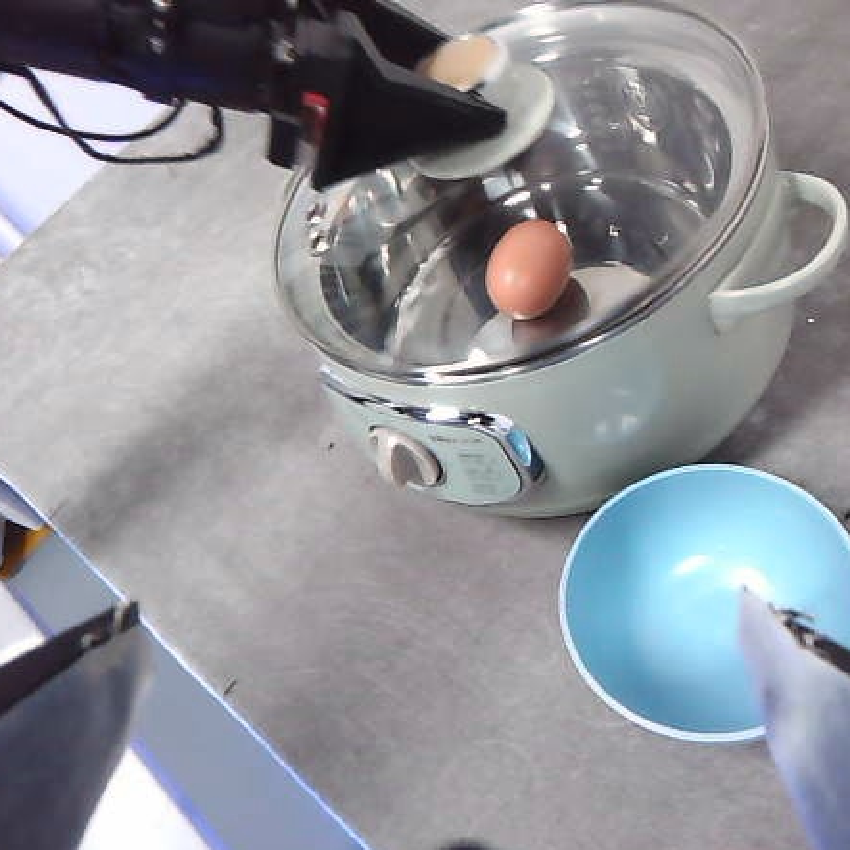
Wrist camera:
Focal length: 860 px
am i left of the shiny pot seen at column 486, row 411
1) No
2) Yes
2
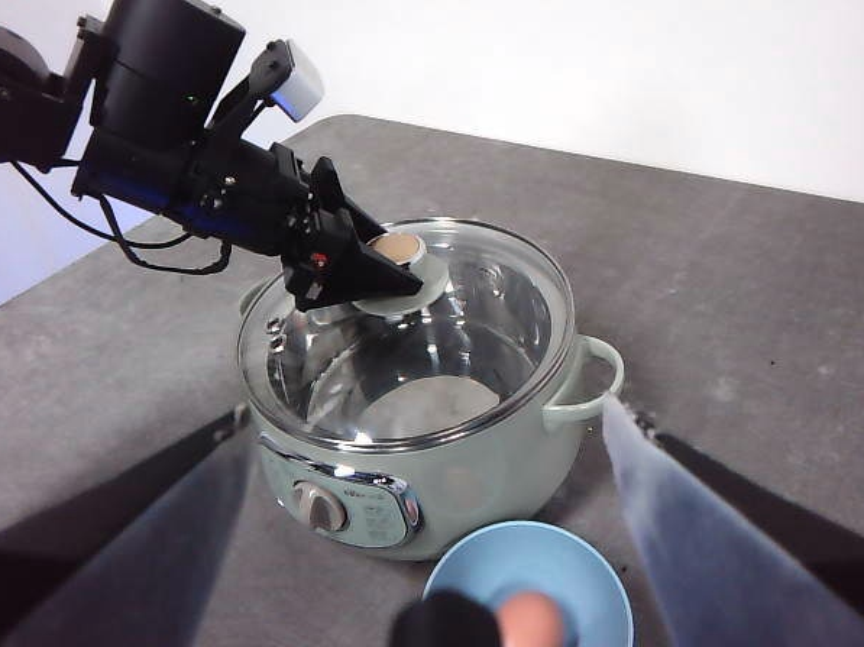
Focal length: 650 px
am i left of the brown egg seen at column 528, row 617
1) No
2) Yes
2
